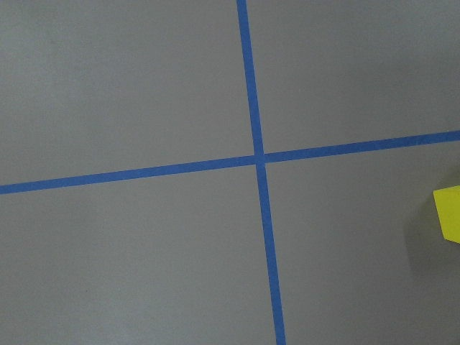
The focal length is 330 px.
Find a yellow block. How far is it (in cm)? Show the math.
Pixel: (446, 213)
Opposite edges: (446, 187), (446, 239)
Apparent size = 239 − 187 = 52 px
True size ≈ 5.3 cm
Distance from the camera = focal length × true size / apparent size = 330 × 5.3 / 52 = 33.6 cm
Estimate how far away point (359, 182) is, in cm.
34.5
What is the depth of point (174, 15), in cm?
36.2
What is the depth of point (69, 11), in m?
0.37
